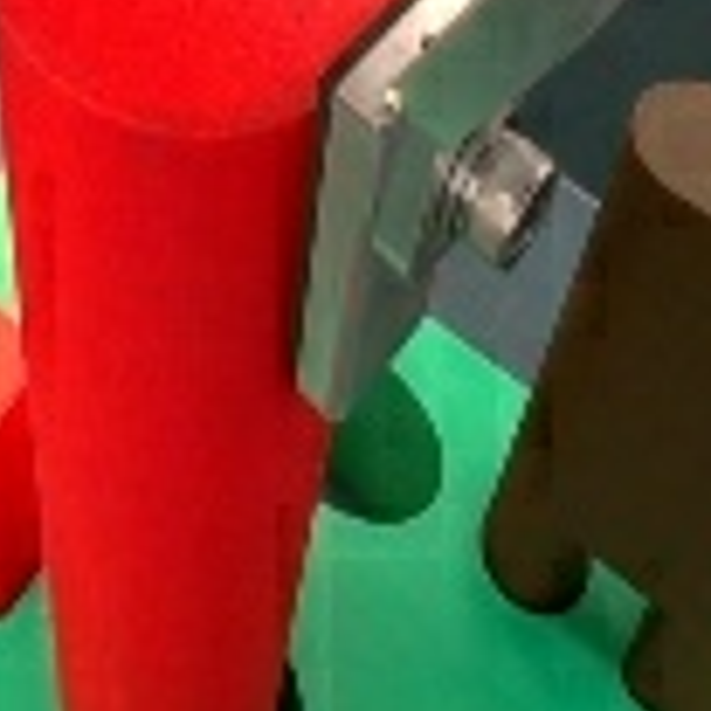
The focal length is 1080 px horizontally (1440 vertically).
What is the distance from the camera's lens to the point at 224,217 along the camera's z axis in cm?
11.9

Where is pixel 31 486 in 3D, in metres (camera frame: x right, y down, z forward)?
(-0.071, 0.022, 0.227)

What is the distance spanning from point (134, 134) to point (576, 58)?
31.1cm

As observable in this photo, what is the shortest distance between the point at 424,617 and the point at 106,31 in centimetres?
16.8

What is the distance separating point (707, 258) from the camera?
7.59 inches

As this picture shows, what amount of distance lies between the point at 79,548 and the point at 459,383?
14.8 cm

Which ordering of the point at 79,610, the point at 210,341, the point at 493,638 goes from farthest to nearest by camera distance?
the point at 493,638 → the point at 79,610 → the point at 210,341

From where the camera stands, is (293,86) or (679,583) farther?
(679,583)

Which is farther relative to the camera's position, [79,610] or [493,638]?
[493,638]

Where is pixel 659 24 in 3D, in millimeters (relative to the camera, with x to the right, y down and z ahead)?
(98, -82, 382)

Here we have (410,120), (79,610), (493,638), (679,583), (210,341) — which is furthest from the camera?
(493,638)

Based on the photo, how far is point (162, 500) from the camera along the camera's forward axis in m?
0.15

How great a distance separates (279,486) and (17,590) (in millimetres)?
107

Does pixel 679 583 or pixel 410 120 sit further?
pixel 679 583

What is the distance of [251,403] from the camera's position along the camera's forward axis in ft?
0.47

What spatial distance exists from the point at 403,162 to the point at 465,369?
18.7cm

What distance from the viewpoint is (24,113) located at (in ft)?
0.39

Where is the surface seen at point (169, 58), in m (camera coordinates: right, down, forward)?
(-0.020, -0.024, 0.114)

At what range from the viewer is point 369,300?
12.8 centimetres

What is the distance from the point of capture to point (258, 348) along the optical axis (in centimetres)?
13.7

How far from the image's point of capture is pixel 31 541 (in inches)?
9.34

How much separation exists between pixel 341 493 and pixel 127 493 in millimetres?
176

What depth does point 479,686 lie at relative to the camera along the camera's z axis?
0.832 feet
